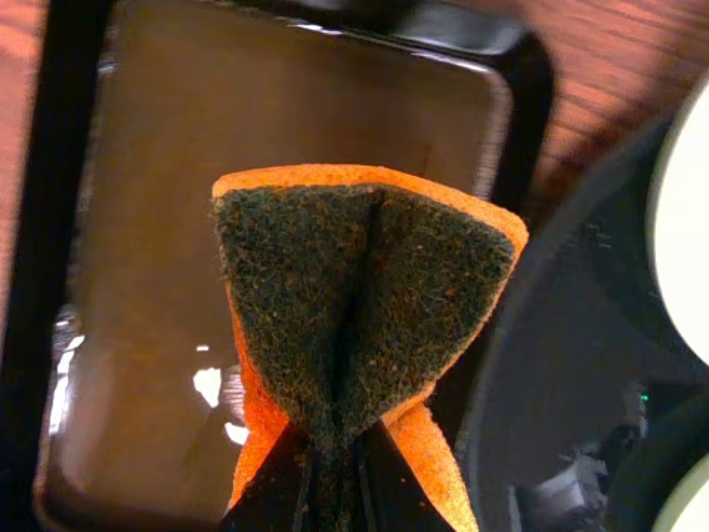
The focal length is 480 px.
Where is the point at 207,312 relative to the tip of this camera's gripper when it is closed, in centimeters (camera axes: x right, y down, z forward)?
(-6.3, -1.2, 12.3)

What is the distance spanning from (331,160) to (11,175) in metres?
0.144

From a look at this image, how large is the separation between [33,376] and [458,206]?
205mm

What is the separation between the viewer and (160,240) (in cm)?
21.1

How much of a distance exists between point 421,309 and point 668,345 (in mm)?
211

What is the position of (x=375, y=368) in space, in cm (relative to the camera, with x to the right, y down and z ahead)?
(0.4, 1.7, 8.2)

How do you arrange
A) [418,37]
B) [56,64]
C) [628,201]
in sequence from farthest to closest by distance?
[628,201]
[418,37]
[56,64]

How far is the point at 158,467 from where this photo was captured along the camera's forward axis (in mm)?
226

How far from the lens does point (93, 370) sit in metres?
0.217

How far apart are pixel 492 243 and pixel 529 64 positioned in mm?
143

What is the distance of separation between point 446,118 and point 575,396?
14.6 centimetres

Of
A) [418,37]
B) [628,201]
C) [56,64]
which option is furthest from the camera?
[628,201]

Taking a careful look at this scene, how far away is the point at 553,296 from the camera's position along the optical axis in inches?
8.99

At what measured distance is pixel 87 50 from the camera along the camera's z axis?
0.186 meters

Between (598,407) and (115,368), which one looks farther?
(598,407)

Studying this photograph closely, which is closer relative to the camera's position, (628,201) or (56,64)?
(56,64)

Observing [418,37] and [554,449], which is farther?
[554,449]

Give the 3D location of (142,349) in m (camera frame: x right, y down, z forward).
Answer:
(-0.098, 0.039, 0.218)

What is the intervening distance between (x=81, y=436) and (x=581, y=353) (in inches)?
9.50

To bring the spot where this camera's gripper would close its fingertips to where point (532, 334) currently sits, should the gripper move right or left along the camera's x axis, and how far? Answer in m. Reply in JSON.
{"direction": "right", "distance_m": 0.089}

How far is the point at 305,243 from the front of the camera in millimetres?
79

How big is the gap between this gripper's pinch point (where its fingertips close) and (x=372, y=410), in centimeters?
1.8

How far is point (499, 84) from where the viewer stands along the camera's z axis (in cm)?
21.0

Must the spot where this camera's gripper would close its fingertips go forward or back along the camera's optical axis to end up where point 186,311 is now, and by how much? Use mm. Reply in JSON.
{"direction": "forward", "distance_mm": 122}

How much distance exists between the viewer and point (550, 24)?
21.6 centimetres

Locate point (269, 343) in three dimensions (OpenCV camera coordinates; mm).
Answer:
(-14, 13, 81)

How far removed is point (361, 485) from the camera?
7.1 cm
